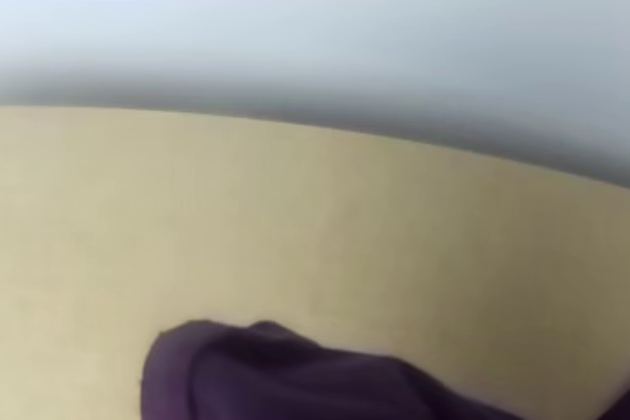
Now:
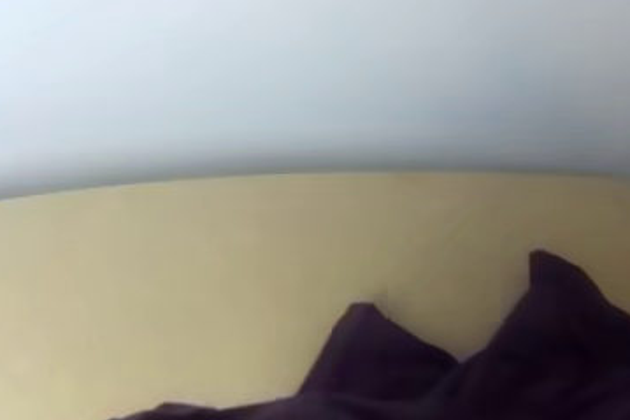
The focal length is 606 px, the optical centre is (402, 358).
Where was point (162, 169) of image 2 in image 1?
[374, 106]
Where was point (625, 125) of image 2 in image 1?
out of view
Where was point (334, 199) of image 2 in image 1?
[600, 217]
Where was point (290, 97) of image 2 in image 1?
[555, 66]
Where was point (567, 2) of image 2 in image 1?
out of view
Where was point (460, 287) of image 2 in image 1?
out of view
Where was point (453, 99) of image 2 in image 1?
out of view
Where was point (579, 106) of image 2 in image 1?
out of view
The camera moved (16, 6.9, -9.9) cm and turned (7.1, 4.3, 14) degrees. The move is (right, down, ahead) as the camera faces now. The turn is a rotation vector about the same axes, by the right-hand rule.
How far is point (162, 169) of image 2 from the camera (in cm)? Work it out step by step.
Match in image 1: (374, 106)
Lens distortion: too large to triangulate
Depth by eye ≈ 61.2 cm
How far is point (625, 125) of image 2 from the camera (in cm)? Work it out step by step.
Match in image 1: out of view, so can't triangulate
Depth by eye ≈ 83.0 cm
